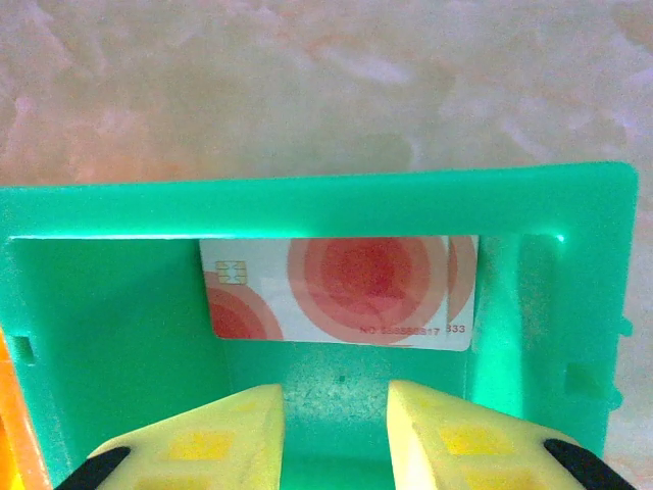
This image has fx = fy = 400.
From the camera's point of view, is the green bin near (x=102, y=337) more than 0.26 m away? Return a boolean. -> false
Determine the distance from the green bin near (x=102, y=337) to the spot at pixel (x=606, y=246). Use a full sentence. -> A straight line from the green bin near (x=102, y=337) to the spot at pixel (x=606, y=246) would be 0.12 m long.
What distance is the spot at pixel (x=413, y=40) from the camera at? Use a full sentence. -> Along the camera's viewing axis, the spot at pixel (x=413, y=40) is 0.13 m out.
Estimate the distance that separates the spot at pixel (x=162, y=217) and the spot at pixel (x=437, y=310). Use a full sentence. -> The 3D distance between the spot at pixel (x=162, y=217) and the spot at pixel (x=437, y=310) comes to 0.10 m.
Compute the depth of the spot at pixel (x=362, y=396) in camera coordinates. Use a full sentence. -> From where the picture was taken, the spot at pixel (x=362, y=396) is about 0.16 m away.
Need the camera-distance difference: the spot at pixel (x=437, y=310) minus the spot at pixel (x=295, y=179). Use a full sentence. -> Along the optical axis, the spot at pixel (x=437, y=310) is offset behind the spot at pixel (x=295, y=179) by 0.07 m.
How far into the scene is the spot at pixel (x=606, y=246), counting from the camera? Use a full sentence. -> The range from the camera to the spot at pixel (x=606, y=246) is 0.06 m.
